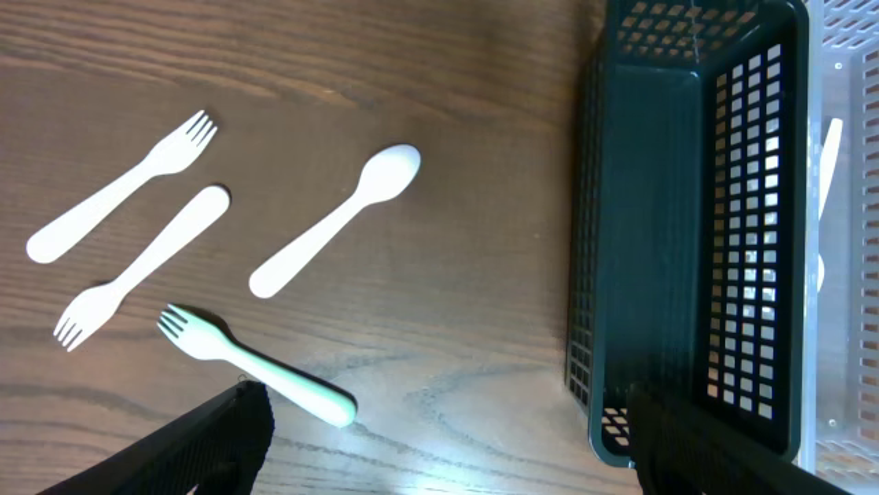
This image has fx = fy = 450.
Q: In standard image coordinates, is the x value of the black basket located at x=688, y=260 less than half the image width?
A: No.
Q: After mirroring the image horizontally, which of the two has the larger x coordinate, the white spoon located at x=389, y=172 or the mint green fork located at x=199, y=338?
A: The mint green fork.
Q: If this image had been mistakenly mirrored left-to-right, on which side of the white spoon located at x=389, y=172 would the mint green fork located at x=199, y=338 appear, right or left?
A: Right.
